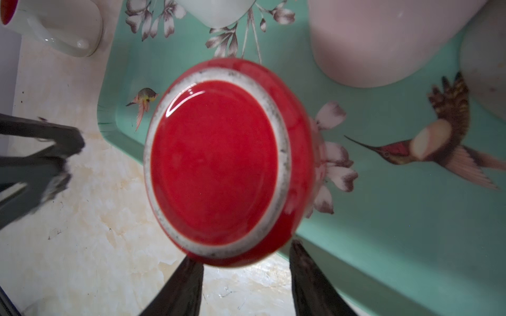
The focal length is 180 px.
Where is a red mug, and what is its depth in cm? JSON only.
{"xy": [234, 149], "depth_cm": 7.2}
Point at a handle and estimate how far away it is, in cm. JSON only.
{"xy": [78, 52], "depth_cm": 25.3}
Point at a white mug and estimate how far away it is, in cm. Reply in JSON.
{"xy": [64, 23], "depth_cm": 23.7}
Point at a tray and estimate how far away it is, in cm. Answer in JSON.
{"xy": [408, 246], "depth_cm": 11.2}
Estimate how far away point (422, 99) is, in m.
0.113
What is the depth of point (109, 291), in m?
0.236
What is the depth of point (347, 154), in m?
0.128
